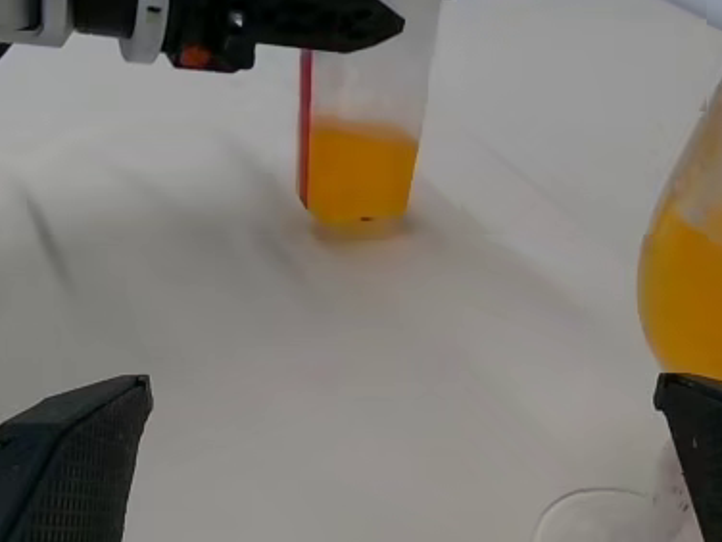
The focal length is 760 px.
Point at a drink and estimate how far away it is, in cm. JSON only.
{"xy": [361, 162], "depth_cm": 39.3}
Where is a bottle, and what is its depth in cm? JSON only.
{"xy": [365, 97], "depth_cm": 36.8}
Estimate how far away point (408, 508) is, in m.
0.272
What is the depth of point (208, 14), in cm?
31.7
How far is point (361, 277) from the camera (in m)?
0.381
